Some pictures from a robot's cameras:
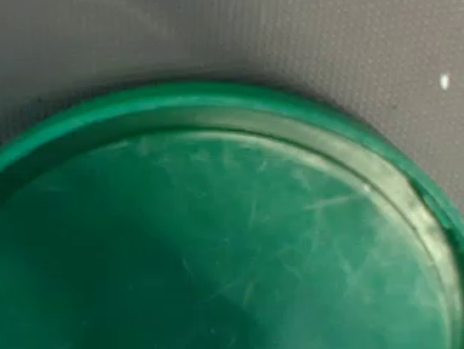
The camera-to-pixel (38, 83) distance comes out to 11.3 cm.
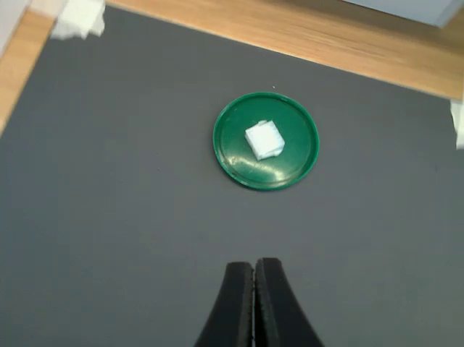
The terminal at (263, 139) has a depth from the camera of 36.4 cm.
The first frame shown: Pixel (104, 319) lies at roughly 12.7 cm from the camera.
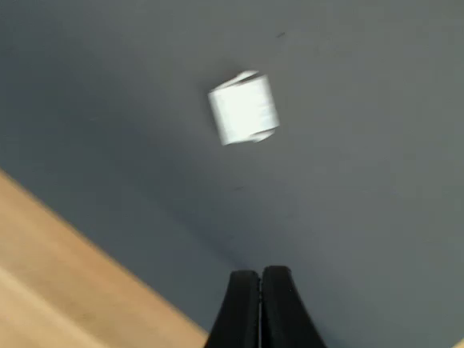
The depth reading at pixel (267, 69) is 22.2 cm.
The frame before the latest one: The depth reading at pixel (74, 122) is 37.1 cm.
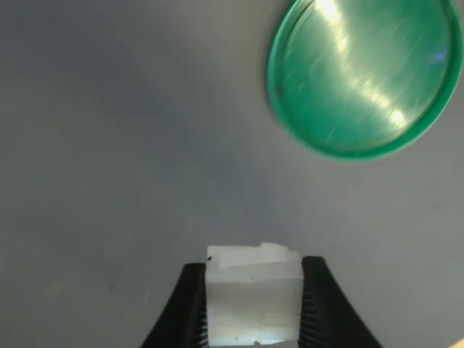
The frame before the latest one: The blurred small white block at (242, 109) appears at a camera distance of 21.9 cm.
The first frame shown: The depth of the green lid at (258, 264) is 12.5 cm.
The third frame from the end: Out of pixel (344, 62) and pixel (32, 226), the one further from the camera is pixel (344, 62).
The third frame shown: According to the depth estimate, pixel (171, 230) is 24.6 cm from the camera.
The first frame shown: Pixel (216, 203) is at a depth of 12.1 cm.
